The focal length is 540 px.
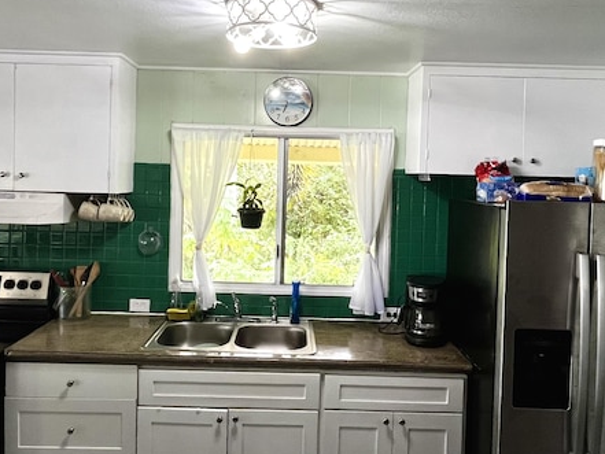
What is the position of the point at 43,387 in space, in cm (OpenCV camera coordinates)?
(-115, 71, 242)

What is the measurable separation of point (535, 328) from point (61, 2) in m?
2.11

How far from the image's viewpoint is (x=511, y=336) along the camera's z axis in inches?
84.0

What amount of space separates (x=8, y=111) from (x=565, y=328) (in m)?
2.65

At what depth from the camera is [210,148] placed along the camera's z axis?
295 cm

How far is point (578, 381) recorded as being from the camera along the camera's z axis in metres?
2.12

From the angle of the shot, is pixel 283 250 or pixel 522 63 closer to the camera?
pixel 522 63

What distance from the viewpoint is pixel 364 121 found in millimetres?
2979

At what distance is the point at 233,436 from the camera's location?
246 cm

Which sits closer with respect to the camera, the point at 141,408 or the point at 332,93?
the point at 141,408

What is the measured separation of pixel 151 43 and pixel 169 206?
3.17 ft

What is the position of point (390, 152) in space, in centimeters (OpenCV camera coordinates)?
(48, -41, 296)

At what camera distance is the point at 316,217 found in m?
3.08

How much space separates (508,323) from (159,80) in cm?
214

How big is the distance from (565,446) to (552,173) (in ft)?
4.06

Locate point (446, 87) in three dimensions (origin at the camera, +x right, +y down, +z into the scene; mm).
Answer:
(711, -693, 2629)

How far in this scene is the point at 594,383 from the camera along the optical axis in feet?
6.96

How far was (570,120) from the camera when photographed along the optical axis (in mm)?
2635

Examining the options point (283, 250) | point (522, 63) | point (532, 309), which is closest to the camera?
point (532, 309)

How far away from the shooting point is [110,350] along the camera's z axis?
2.45m

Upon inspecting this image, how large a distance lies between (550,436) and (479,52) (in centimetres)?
162

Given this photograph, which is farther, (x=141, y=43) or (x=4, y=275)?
(x=4, y=275)

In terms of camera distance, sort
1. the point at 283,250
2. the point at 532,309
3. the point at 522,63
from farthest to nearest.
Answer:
the point at 283,250 > the point at 522,63 > the point at 532,309
